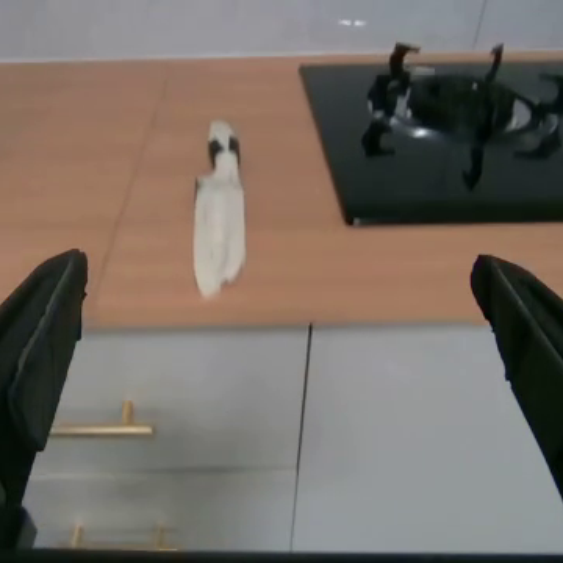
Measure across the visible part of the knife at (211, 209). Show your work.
True span ≈ 4.1 cm
Opposite edges: (194, 209), (244, 209)
Span in the image = 244 - 194 = 50 px
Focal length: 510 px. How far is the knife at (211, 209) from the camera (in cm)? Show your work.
Distance from the camera = focal length * true span / span in the image = 510 * 4.1 / 50 = 41.8 cm
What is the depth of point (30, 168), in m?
0.494
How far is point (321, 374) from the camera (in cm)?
45.2
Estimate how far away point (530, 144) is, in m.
0.532
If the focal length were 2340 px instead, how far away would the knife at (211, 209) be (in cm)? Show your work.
Distance from the camera = focal length * true span / span in the image = 2340 * 4.1 / 50 = 191.9 cm
